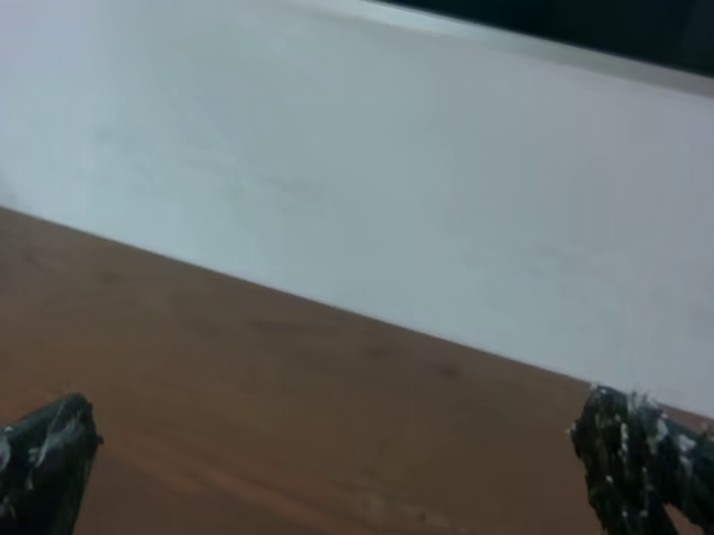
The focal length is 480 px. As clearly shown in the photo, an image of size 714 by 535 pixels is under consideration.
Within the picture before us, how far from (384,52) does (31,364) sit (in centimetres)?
48.0

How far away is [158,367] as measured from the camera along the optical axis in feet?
1.424

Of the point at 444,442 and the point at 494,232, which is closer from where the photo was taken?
the point at 444,442

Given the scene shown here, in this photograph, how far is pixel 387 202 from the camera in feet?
1.997

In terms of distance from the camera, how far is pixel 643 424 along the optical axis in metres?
0.082

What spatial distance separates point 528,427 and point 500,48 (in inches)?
15.99

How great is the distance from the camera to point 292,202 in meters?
0.624

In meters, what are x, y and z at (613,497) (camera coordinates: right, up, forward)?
(0.045, -0.041, 0.088)

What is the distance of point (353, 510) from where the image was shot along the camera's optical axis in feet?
1.140

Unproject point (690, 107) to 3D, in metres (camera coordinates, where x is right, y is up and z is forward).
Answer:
(0.357, 0.172, 0.536)

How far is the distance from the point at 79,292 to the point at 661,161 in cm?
66.5

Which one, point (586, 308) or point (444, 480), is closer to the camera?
point (444, 480)

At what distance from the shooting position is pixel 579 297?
0.619 metres

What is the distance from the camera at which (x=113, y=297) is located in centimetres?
52.1

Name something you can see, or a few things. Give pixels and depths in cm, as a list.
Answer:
- pale wall (374, 193): 60.7 cm

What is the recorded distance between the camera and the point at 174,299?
555mm

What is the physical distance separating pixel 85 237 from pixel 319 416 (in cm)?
44.2

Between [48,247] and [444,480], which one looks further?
[48,247]
